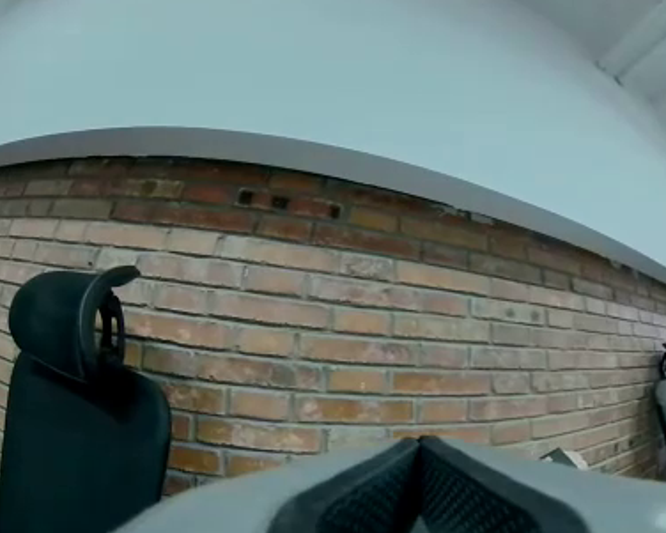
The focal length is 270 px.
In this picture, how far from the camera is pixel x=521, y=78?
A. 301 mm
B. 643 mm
B.
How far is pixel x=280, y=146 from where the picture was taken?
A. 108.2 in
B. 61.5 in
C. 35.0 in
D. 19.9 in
D.
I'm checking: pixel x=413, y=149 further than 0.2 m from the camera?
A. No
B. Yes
B.
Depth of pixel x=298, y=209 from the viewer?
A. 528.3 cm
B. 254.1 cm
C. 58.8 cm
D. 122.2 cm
C.
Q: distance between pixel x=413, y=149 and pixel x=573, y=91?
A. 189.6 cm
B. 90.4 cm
B.
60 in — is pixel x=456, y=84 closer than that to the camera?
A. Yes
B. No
A.
